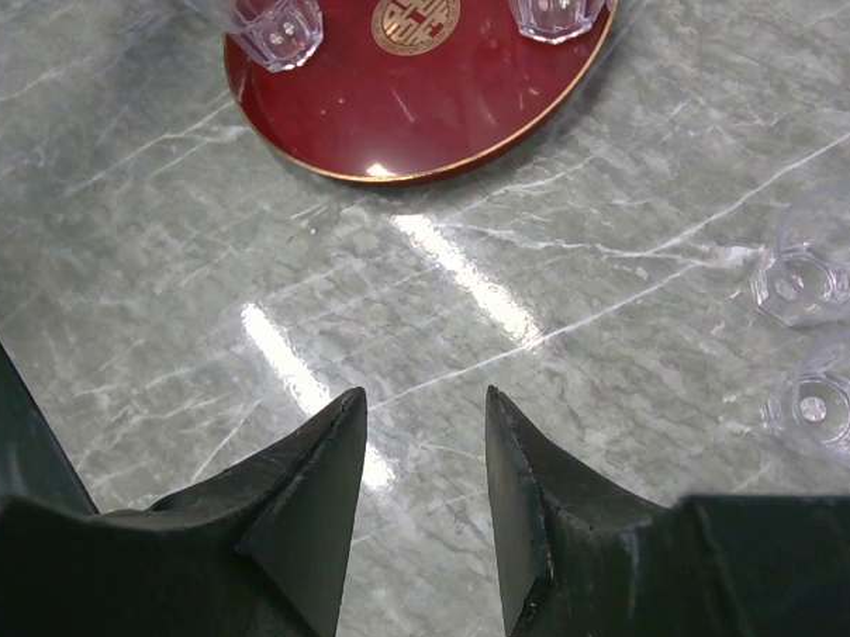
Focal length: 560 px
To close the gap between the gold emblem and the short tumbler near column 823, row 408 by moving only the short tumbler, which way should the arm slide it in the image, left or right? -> left
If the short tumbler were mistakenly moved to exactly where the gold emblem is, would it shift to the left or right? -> left
